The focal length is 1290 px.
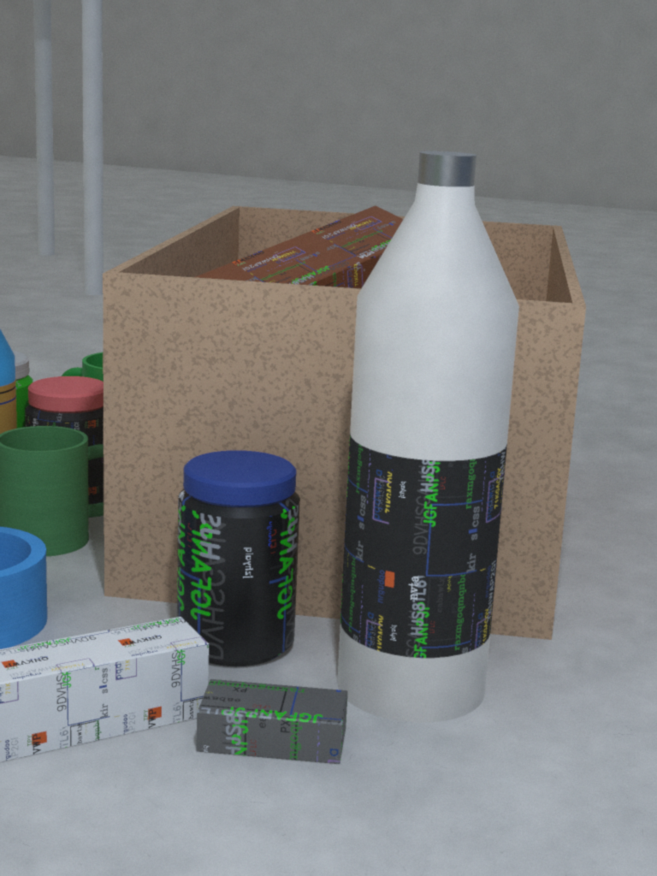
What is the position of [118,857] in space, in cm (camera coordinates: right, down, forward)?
(-9.7, 19.3, 59.5)

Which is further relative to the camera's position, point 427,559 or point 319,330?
point 319,330

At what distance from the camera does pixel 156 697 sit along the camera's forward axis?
0.704 meters

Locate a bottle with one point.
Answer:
(427, 458)

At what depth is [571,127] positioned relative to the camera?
3.412 meters

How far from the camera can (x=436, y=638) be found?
71.4 cm

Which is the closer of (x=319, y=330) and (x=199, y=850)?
(x=199, y=850)

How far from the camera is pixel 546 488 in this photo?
2.664 feet

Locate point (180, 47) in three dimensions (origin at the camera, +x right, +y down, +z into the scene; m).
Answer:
(-0.435, -1.146, 3.789)

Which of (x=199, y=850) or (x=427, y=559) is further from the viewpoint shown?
(x=427, y=559)

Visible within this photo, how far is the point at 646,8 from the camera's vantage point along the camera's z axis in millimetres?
3268

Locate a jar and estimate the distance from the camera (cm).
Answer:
[239,554], 75.6 cm

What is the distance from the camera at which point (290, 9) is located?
142.92 inches

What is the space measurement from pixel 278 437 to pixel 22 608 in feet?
0.627

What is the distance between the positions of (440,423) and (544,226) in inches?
20.68

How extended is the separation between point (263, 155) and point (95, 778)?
326.9cm

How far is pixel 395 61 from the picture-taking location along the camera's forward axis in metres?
3.550

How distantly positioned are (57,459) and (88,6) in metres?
1.082

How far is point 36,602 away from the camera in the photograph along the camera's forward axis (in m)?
0.807
